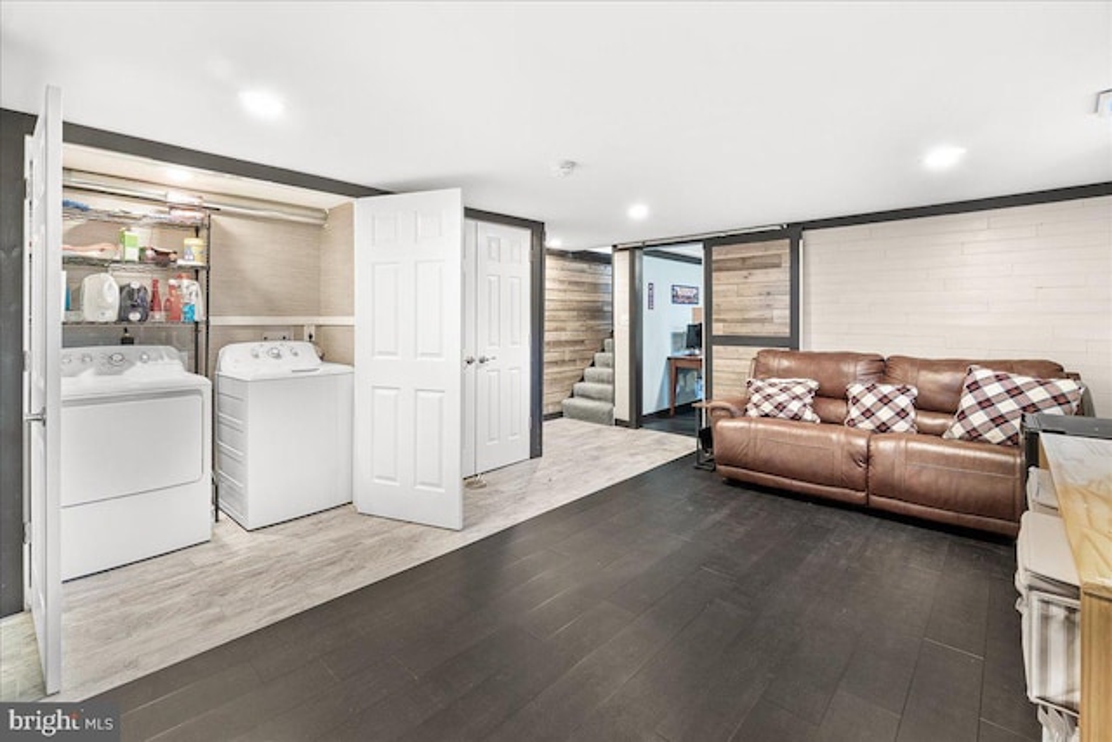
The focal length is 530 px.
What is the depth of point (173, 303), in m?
3.31
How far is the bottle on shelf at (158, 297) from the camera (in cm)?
324.3
